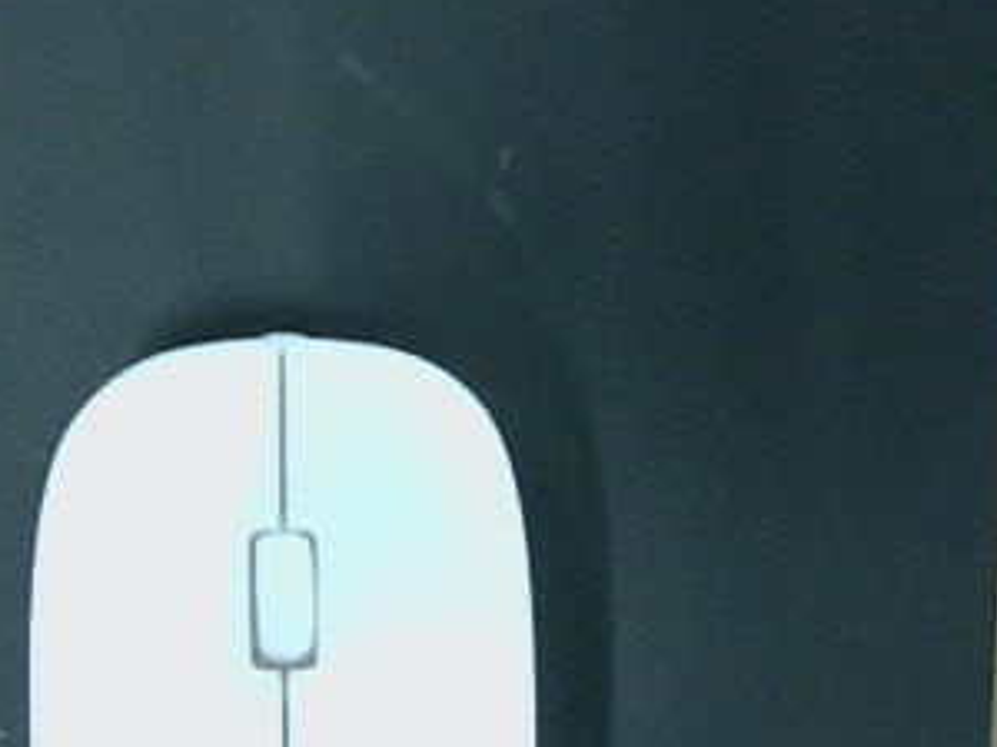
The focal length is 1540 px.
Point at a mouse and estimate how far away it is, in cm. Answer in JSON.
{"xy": [280, 652], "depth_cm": 17.1}
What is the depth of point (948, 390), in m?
0.192
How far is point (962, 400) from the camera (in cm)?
19.3
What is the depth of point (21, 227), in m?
0.182
